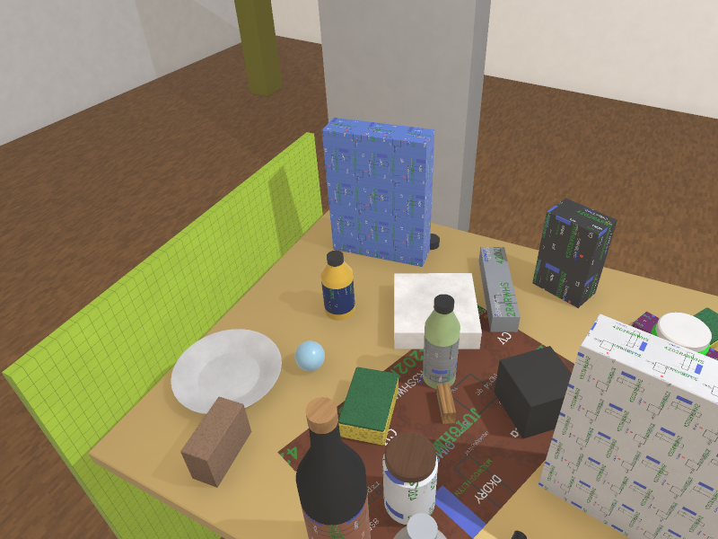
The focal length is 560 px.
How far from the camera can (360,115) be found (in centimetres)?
212.9

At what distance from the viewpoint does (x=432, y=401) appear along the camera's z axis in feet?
2.951

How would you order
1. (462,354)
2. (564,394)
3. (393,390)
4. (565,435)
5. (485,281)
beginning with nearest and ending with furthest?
(565,435) < (564,394) < (393,390) < (462,354) < (485,281)

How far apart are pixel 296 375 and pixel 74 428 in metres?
0.363

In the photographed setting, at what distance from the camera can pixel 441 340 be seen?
2.762 feet

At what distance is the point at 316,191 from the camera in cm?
138.7

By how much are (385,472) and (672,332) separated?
0.476m

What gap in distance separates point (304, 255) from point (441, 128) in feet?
3.306

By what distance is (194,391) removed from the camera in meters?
0.929

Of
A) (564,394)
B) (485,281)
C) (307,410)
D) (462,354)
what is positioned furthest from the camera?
(485,281)

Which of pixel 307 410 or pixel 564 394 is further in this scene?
pixel 564 394

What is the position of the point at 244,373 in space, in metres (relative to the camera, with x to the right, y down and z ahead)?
(-0.195, 0.177, 0.958)

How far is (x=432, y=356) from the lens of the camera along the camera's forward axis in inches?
34.36

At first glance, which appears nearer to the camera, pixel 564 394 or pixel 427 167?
pixel 564 394

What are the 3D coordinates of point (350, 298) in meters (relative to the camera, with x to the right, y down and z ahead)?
(-0.016, 0.054, 1.030)

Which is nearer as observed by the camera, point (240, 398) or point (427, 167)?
point (240, 398)

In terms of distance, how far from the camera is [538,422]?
2.697 ft

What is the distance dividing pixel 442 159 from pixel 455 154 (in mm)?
60

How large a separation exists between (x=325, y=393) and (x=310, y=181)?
0.598 metres

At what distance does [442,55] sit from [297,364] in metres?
1.296

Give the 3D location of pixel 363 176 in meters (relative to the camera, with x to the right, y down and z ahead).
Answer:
(0.009, -0.177, 1.069)

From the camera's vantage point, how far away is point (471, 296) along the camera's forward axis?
102.0 centimetres

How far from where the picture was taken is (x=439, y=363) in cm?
87.6
